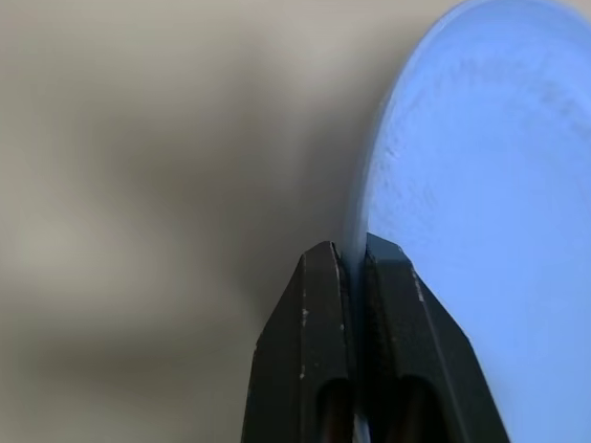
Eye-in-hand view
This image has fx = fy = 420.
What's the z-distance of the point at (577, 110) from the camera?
17.1 centimeters
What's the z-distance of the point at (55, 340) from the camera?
8.6 centimeters
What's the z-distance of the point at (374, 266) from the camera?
7.6 centimeters
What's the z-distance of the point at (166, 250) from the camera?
10.3 centimeters
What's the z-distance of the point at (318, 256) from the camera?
8.0 centimeters
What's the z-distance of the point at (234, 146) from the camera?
12.0 centimeters
